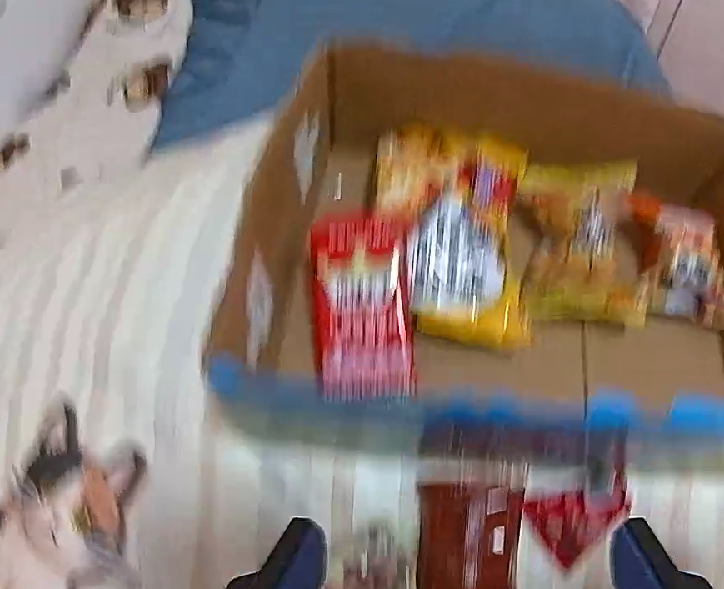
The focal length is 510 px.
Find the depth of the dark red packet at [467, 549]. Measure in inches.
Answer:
10.2 in
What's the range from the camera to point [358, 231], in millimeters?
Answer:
311 mm
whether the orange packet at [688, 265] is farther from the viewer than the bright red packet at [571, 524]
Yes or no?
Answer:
yes
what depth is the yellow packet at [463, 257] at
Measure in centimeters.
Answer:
31.0 cm
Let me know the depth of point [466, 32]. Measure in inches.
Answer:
44.8 in
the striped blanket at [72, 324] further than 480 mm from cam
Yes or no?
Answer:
no
